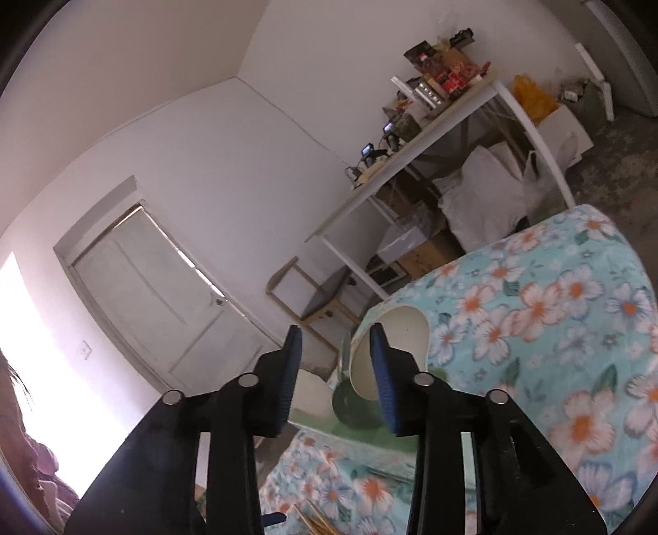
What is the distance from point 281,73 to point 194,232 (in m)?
1.773

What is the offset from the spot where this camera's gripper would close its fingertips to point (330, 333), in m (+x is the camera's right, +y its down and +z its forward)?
(-0.040, 0.415, 1.694)

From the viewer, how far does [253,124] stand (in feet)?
6.865

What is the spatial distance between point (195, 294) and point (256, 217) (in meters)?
0.750

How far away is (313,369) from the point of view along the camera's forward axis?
1857mm

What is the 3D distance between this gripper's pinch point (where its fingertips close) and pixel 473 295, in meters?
0.281

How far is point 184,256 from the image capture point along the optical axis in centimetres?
167.4

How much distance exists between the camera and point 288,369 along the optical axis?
0.088m

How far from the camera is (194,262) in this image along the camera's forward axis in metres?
1.648

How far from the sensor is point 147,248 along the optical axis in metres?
1.547

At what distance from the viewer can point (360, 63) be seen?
1.525 metres

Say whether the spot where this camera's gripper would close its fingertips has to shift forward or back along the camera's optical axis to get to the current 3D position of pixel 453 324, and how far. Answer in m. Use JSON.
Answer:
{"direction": "forward", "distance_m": 0.203}

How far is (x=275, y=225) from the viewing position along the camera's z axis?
1.914m

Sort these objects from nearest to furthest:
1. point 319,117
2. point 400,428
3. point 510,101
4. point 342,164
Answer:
point 400,428 < point 510,101 < point 319,117 < point 342,164

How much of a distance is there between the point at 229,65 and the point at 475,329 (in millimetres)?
3138

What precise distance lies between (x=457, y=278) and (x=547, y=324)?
198 millimetres

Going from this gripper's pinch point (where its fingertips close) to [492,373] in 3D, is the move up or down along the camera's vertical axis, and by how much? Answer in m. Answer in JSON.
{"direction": "down", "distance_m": 0.076}

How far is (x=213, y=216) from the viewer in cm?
171.6

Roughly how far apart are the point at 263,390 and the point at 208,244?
183.3 cm

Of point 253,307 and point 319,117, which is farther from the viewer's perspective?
point 319,117

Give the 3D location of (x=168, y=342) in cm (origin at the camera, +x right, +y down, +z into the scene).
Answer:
(-118.4, 50.5, 146.5)

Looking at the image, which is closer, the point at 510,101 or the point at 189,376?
the point at 510,101

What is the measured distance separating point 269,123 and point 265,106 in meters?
0.282

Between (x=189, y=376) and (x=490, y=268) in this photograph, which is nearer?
(x=490, y=268)

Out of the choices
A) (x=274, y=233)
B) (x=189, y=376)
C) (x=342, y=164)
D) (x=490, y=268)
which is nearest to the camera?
(x=490, y=268)

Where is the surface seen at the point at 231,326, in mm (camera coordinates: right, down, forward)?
(-771, 405, 1743)

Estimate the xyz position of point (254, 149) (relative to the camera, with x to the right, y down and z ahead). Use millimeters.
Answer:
(-731, -1106, 2025)
